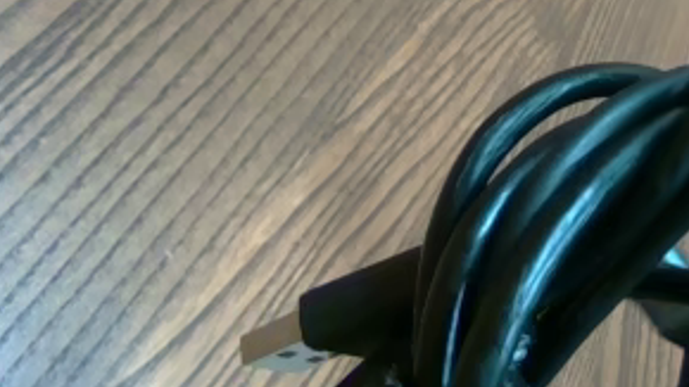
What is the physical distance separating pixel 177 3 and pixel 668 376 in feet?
0.940

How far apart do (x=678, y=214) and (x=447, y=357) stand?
0.033 metres

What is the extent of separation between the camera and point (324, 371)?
10.73 inches

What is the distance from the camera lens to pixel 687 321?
4.44 inches

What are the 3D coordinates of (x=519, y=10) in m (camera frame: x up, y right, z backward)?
(0.106, 0.102, -0.434)

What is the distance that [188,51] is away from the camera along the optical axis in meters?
0.297

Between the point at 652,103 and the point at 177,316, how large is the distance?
190 mm

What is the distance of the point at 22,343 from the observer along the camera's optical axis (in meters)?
0.228

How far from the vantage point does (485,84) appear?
0.388m

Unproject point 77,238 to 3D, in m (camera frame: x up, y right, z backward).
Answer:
(-0.013, -0.078, -0.247)

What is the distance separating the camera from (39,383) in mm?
227

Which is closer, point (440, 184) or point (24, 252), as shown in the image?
point (24, 252)

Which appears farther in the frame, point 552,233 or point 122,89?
point 122,89

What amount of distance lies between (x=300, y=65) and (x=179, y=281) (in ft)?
0.360

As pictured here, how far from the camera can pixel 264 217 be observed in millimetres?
286

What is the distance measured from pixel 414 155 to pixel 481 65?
0.083m

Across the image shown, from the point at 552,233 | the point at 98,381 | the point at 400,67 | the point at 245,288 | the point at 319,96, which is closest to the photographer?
the point at 552,233

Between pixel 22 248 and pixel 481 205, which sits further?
pixel 22 248

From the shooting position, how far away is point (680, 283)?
104 millimetres

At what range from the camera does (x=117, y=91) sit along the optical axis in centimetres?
27.5

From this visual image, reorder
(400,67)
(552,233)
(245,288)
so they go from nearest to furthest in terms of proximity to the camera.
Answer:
1. (552,233)
2. (245,288)
3. (400,67)

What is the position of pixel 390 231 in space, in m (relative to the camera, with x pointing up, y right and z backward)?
(-0.015, 0.020, -0.314)
